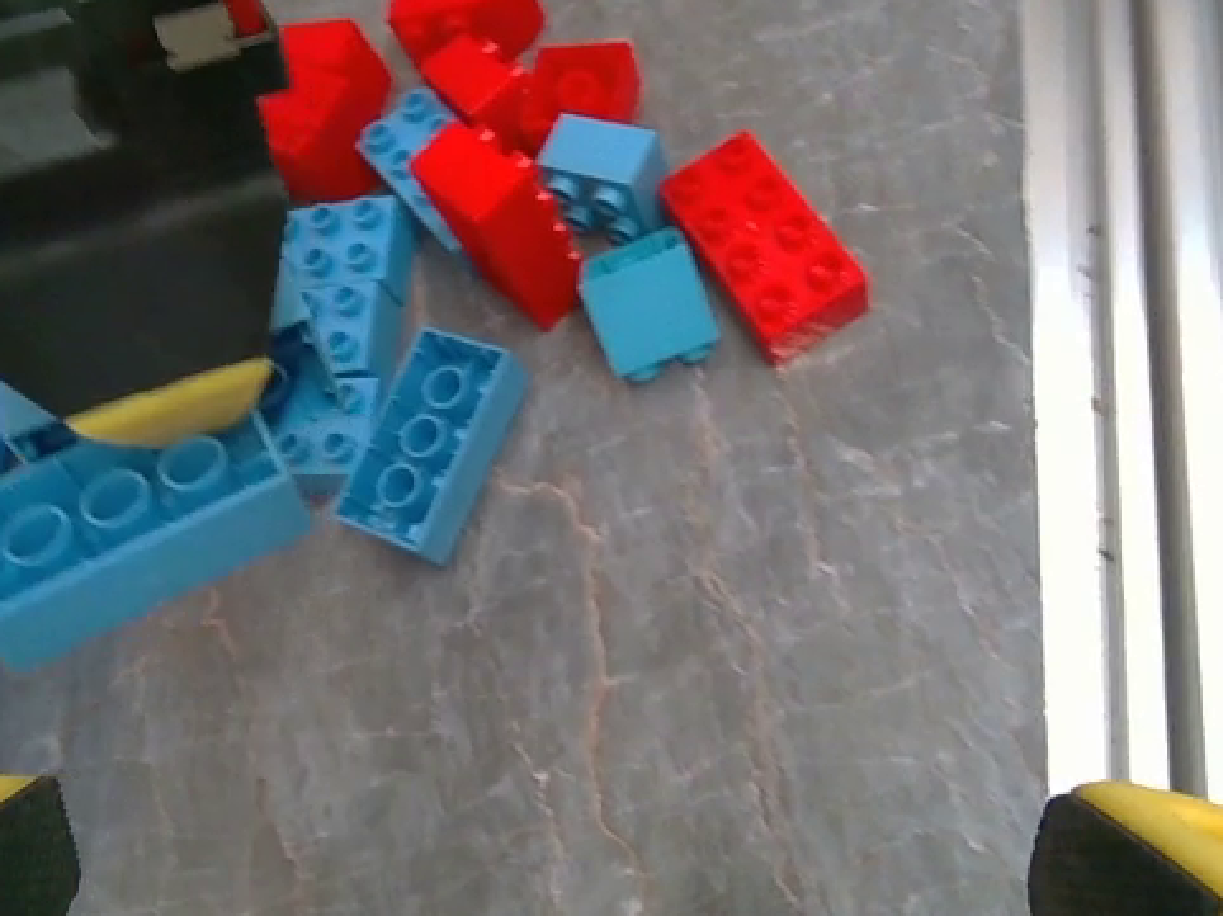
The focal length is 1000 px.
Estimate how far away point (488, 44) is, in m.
0.329
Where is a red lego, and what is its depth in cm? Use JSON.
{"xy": [797, 287], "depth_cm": 27.2}
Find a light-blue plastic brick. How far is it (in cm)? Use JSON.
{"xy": [419, 473], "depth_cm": 28.5}
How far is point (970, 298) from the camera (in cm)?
27.4
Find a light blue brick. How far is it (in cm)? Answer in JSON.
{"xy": [600, 163], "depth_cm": 29.2}
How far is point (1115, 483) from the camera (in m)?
0.248
